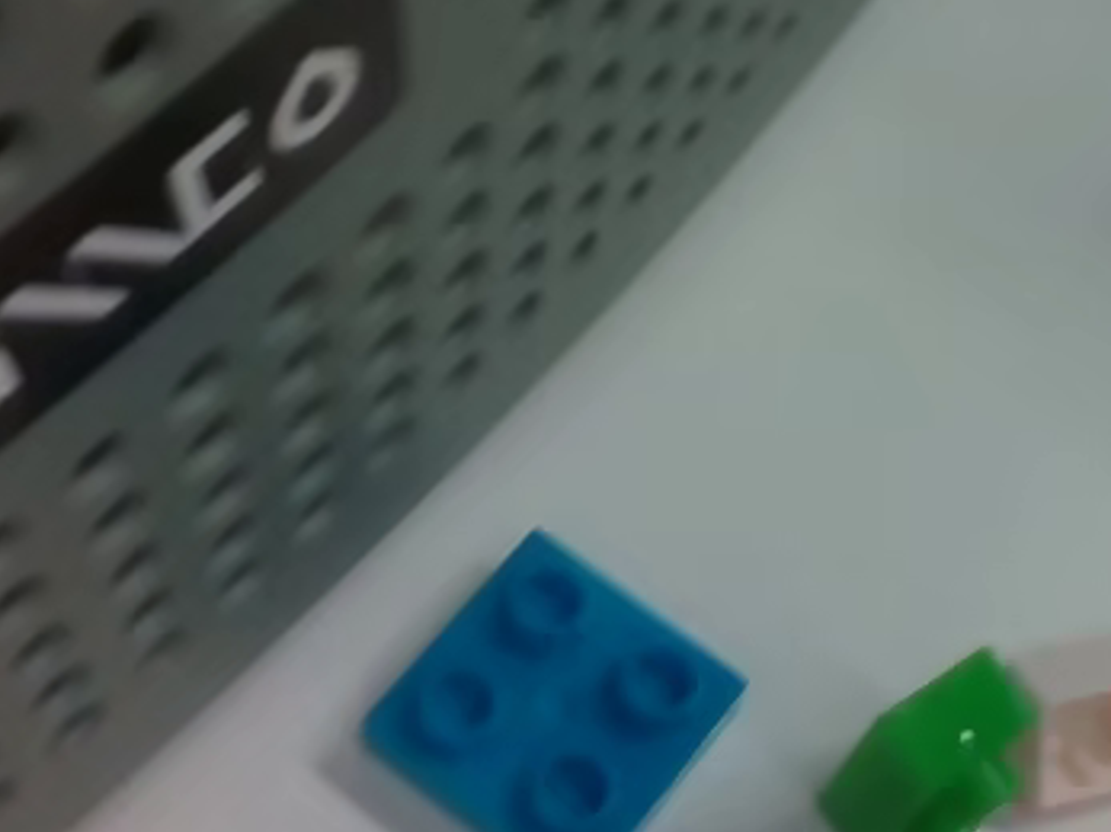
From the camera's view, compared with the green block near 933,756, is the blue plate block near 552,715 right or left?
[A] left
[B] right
A
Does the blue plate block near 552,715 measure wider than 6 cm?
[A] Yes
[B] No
B
